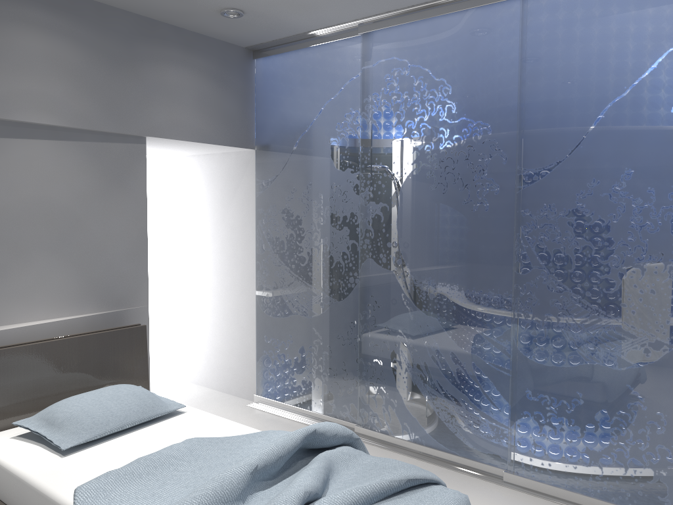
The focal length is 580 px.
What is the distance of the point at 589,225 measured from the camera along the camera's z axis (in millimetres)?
2931

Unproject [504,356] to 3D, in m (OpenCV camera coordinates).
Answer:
(0.94, 0.59, 3.28)

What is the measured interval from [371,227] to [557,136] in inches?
50.8

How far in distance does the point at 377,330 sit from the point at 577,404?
1293 millimetres

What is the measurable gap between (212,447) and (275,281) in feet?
6.26

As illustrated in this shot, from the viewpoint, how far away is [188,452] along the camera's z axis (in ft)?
8.32

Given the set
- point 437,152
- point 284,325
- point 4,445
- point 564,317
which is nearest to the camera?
point 4,445

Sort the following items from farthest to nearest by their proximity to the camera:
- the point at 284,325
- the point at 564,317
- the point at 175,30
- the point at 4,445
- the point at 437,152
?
the point at 284,325 > the point at 175,30 > the point at 437,152 > the point at 564,317 > the point at 4,445

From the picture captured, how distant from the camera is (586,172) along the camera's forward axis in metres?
2.93

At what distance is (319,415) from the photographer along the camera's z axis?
420 centimetres

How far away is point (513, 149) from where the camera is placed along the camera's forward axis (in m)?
3.18

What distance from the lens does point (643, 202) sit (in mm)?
2776

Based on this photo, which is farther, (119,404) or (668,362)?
(119,404)

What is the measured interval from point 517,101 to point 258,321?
2.52 metres

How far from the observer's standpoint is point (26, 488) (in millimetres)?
2404

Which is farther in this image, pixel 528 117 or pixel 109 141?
pixel 109 141

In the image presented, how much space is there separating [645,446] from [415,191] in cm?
183

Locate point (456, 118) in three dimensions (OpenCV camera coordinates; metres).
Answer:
(0.70, -0.78, 3.39)

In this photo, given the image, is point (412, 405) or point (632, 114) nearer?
point (632, 114)

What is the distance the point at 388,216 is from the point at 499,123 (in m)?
0.89

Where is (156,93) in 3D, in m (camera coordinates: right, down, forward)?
(-1.17, -1.03, 3.78)

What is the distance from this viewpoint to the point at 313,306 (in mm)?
4190

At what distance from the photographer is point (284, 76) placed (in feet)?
14.0
